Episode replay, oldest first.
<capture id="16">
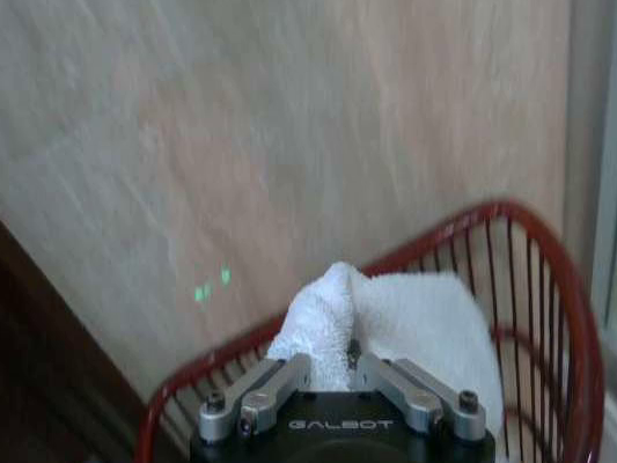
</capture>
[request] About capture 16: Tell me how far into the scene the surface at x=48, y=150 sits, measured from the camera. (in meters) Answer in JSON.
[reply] {"result_m": 0.292}
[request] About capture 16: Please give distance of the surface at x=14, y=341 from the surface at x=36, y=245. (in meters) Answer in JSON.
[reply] {"result_m": 0.070}
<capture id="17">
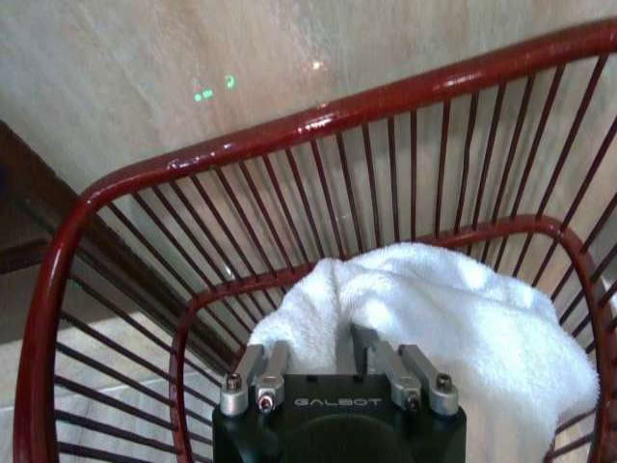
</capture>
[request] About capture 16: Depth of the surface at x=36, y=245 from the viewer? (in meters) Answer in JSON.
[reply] {"result_m": 0.321}
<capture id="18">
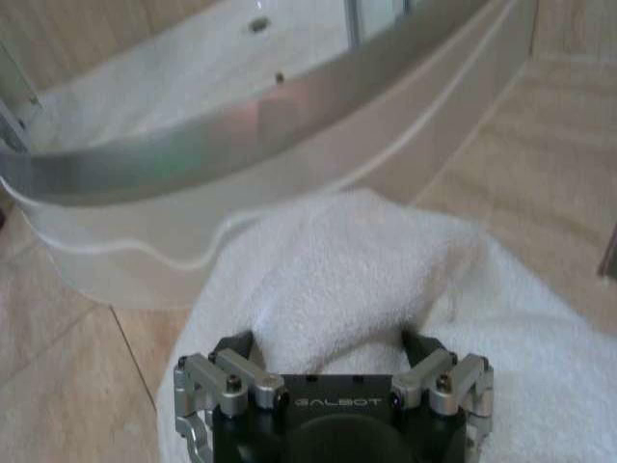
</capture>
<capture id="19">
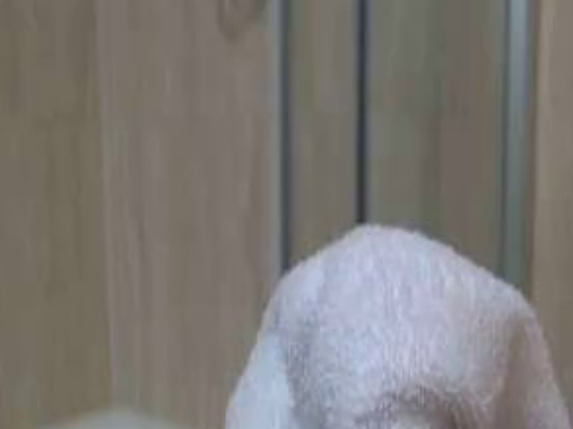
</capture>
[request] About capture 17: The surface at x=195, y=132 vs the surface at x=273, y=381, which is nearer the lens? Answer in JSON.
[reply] {"result": "surface at x=273, y=381"}
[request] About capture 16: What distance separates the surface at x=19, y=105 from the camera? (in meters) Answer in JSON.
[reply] {"result_m": 0.276}
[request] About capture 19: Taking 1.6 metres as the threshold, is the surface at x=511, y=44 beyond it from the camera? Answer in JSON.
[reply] {"result": false}
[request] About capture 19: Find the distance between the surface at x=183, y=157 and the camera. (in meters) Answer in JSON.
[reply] {"result_m": 1.196}
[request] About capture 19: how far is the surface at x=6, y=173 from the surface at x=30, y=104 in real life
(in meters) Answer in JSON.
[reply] {"result_m": 0.104}
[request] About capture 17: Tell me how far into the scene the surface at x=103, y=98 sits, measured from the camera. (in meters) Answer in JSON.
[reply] {"result_m": 0.239}
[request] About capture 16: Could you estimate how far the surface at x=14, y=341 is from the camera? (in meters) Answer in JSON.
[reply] {"result_m": 0.332}
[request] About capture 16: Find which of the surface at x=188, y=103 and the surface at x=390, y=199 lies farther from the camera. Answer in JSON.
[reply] {"result": "surface at x=390, y=199"}
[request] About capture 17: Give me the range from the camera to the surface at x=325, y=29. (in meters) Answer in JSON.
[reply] {"result_m": 0.208}
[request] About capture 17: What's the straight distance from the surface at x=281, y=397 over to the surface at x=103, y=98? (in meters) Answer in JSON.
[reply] {"result_m": 0.224}
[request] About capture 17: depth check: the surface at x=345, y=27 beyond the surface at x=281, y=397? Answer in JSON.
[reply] {"result": true}
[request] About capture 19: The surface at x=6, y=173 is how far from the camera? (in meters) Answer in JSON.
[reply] {"result_m": 1.177}
